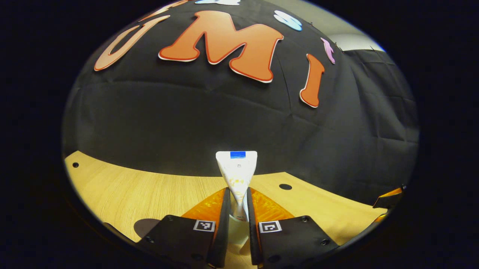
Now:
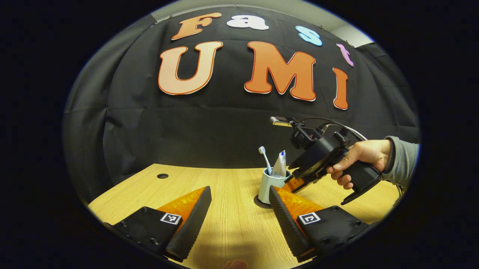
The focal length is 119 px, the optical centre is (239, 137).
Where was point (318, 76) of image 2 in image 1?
[283, 54]
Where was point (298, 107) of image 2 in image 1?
[241, 89]
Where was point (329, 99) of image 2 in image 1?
[293, 88]
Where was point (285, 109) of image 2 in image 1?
[216, 87]
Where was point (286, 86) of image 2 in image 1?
[224, 55]
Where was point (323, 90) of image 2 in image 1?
[286, 75]
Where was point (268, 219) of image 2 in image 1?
out of view
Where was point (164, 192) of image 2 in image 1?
out of view
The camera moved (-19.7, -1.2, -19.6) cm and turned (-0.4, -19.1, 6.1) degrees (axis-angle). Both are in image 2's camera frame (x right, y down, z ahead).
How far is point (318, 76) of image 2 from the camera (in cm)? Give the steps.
In image 1: (283, 54)
Lens distortion: too large to triangulate
Depth ≈ 47.0 cm
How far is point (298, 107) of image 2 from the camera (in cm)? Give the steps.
In image 1: (241, 89)
Lens distortion: too large to triangulate
Depth ≈ 51.8 cm
